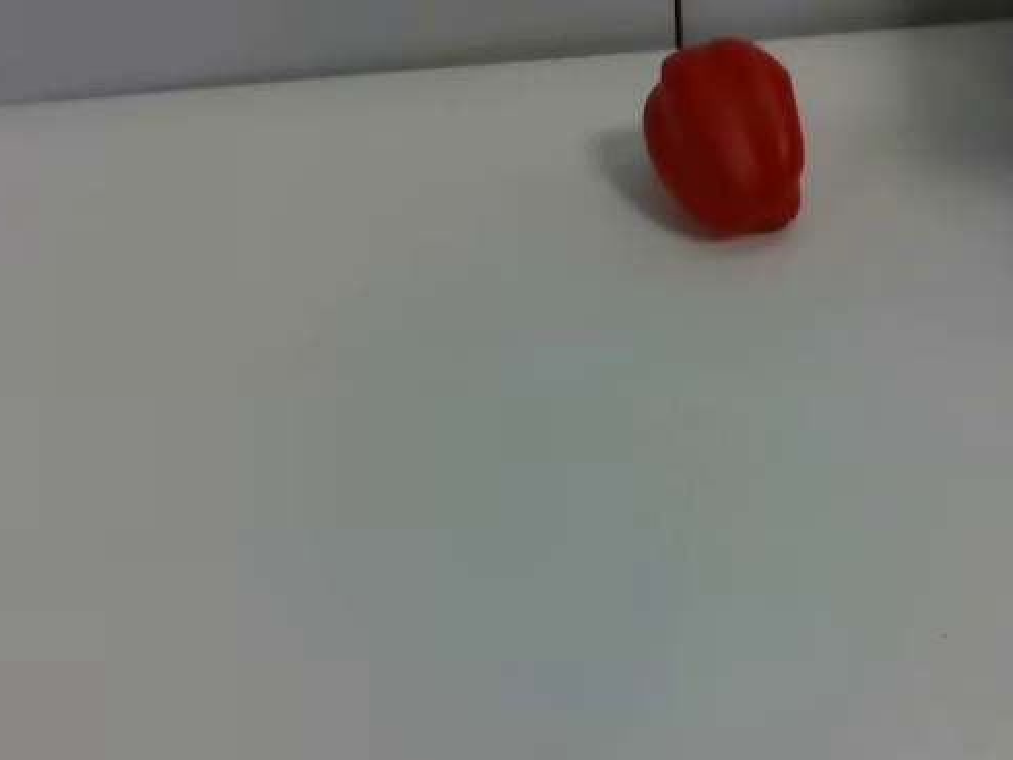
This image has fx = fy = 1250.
farther object (the pepper | the bare table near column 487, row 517)	the pepper
the pepper width (real)	3 inches
